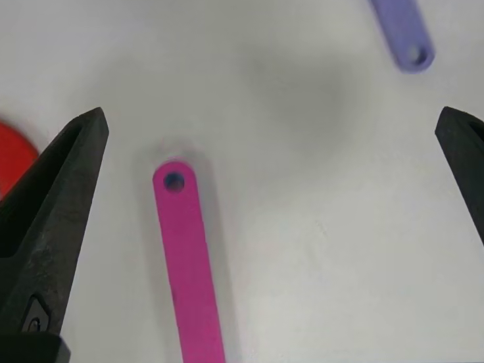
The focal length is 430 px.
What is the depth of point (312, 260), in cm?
21.2
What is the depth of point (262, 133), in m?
0.206
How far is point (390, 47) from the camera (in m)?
0.206
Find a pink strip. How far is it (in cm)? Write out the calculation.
Position in the image: (175, 183)
Opposite edges: (167, 269), (209, 262)
Size in pixels = sqrt((209 - 167)^2 + (269 - 262)^2) = 43 px
Actual size ≈ 2.0 cm
Distance from the camera = focal length * actual size / size in pixels = 430 * 2.0 / 43 = 20.0 cm
